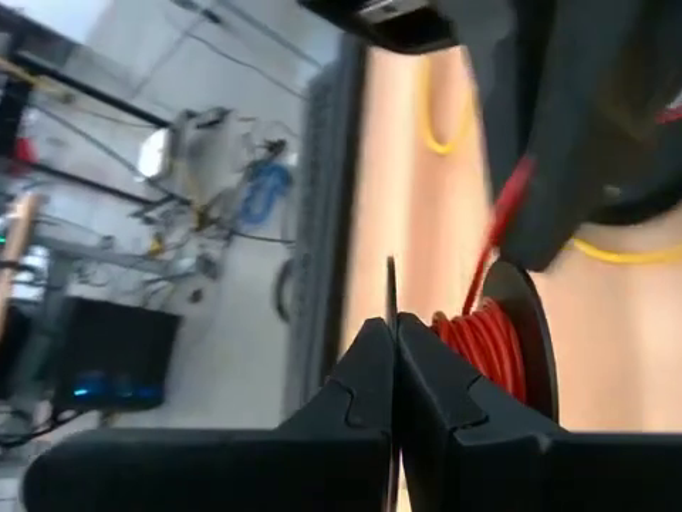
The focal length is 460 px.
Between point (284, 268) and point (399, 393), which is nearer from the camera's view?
point (399, 393)

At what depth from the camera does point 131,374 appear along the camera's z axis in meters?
2.11

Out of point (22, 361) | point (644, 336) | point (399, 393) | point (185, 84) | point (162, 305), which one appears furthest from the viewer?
point (185, 84)

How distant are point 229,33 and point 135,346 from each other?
1871 mm

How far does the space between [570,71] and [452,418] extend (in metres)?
0.07

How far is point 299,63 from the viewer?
202.7 centimetres

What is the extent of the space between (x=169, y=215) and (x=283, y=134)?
1.08 meters

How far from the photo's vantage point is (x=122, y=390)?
209.3 centimetres

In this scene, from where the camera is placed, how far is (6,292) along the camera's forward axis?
1.74 meters

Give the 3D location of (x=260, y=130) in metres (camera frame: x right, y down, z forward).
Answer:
(-0.370, -0.580, 2.136)

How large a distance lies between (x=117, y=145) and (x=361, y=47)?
340.1 cm

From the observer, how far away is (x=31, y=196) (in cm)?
185.0

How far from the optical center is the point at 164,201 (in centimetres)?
256.0

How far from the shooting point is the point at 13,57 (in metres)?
2.01

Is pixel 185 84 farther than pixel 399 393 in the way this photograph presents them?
Yes

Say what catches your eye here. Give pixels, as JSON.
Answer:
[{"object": "spool", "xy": [495, 344]}]

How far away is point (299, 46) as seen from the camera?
6.749 feet

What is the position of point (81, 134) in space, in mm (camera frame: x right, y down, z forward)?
(-1787, -837, 3190)
